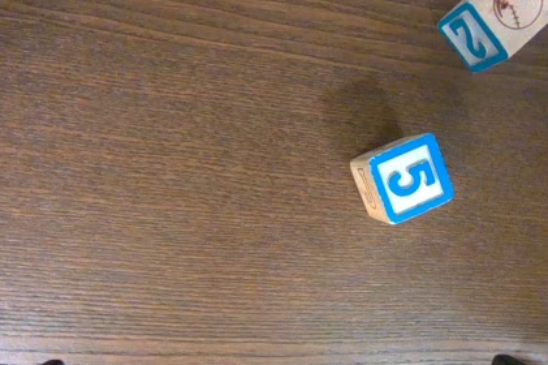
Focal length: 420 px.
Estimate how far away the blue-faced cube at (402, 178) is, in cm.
17.9
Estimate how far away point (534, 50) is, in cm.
20.4
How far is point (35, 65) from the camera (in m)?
0.18
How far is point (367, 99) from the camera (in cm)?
20.0
